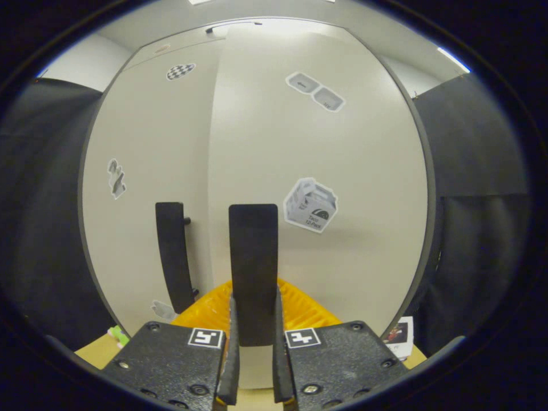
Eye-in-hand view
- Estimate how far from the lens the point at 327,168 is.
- ~0.165m
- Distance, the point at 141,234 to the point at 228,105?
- ~0.194m
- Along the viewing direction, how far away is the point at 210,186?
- ~0.157m
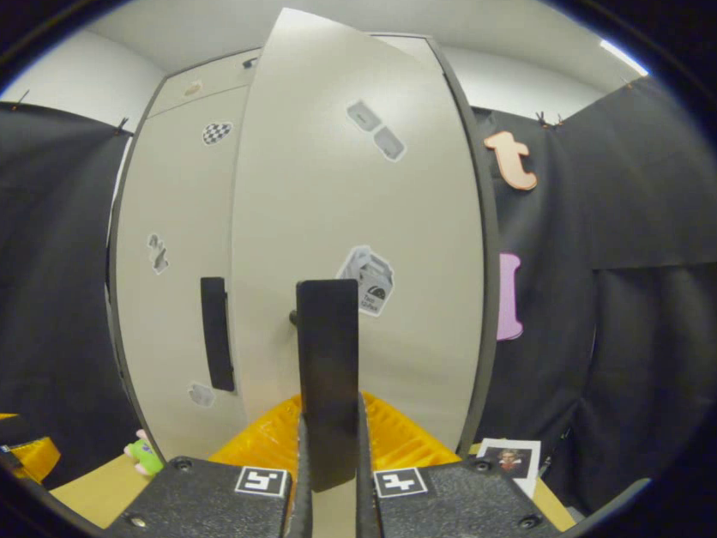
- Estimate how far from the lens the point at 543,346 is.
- ~0.790m
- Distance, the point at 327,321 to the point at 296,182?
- ~0.211m
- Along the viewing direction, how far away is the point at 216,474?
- ~0.050m
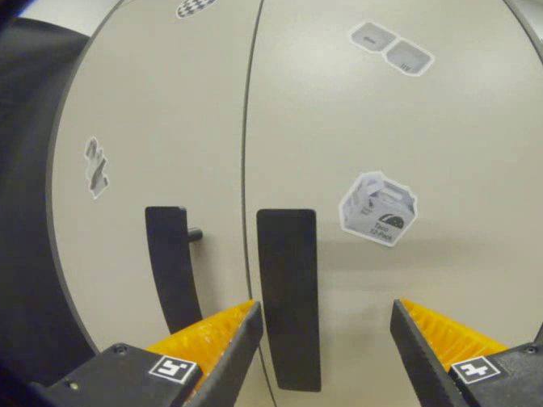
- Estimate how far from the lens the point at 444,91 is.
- ~0.130m
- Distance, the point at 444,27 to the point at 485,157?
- ~0.125m
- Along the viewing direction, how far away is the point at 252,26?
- ~0.163m
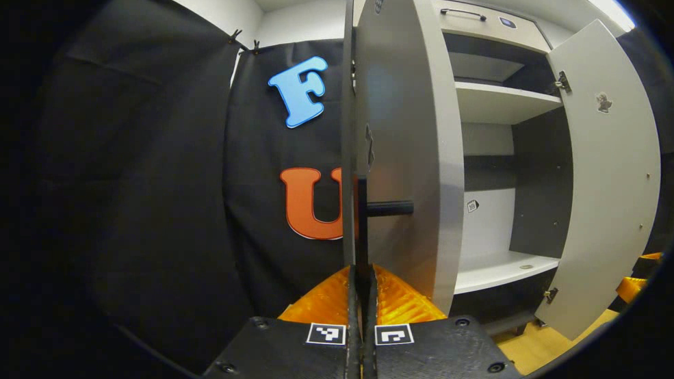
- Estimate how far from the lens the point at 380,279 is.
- ~0.121m
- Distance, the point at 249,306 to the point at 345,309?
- ~0.991m
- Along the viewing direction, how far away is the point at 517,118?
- ~0.339m
